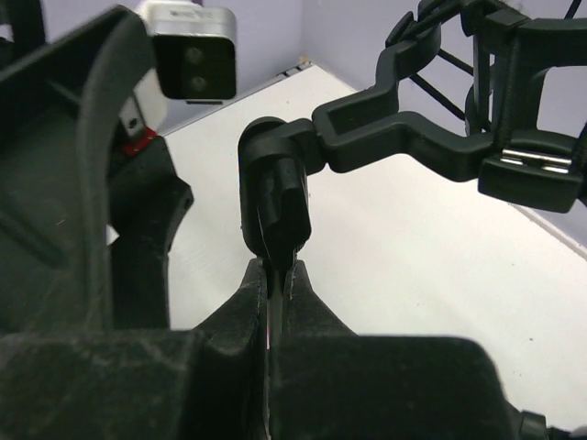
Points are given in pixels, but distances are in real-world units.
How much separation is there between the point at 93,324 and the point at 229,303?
3.5cm

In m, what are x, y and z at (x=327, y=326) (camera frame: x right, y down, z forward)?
(0.007, 0.024, 0.081)

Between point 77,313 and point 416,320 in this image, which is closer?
point 77,313

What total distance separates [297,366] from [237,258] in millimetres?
404

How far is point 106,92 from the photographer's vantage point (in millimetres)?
112

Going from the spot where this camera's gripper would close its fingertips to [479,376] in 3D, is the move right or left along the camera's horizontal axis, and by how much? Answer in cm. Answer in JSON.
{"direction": "right", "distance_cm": 2.2}

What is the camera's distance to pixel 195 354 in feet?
0.124

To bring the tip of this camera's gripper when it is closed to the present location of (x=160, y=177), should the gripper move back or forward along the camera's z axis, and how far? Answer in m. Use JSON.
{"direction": "forward", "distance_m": 0.062}

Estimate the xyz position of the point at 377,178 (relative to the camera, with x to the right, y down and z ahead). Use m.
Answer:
(0.113, -0.061, 0.500)

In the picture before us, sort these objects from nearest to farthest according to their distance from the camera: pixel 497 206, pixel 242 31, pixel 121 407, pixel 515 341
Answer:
1. pixel 121 407
2. pixel 515 341
3. pixel 497 206
4. pixel 242 31

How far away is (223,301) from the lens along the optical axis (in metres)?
0.399

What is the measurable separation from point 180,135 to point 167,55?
39.0cm

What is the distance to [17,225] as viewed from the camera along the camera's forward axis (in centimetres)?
10.0

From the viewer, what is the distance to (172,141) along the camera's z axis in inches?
21.12

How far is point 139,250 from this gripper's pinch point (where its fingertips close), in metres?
0.098

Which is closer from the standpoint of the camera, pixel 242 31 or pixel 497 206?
pixel 497 206

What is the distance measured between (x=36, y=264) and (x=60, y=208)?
0.017 meters

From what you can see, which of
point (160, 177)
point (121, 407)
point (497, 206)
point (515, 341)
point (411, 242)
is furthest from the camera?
point (497, 206)

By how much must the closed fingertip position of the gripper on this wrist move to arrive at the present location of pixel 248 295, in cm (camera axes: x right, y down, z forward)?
(-0.8, 0.2, -4.5)

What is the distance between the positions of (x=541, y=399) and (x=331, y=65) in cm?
56.7

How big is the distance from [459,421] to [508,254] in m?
0.475

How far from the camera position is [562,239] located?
1.467ft

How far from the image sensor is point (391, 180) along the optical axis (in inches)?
19.65

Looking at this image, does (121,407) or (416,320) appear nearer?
(121,407)

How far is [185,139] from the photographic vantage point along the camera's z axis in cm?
54.0

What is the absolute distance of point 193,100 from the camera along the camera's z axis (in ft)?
0.649

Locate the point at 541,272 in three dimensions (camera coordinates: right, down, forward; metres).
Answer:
(0.290, 0.060, 0.421)
